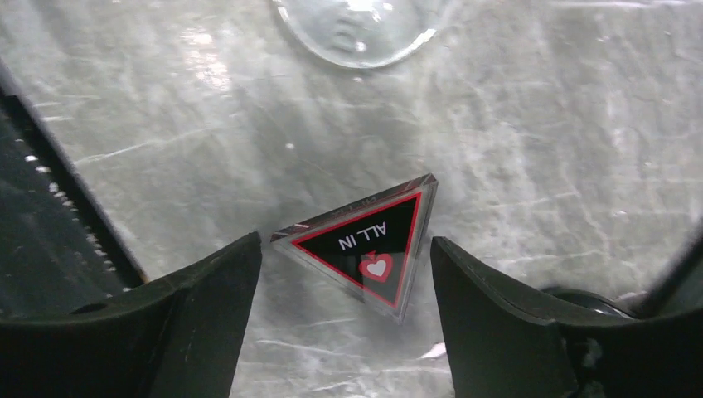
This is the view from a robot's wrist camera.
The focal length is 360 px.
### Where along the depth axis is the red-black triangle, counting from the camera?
Somewhere near 15.1 centimetres.

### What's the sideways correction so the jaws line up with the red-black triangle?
About 0.7 centimetres right.

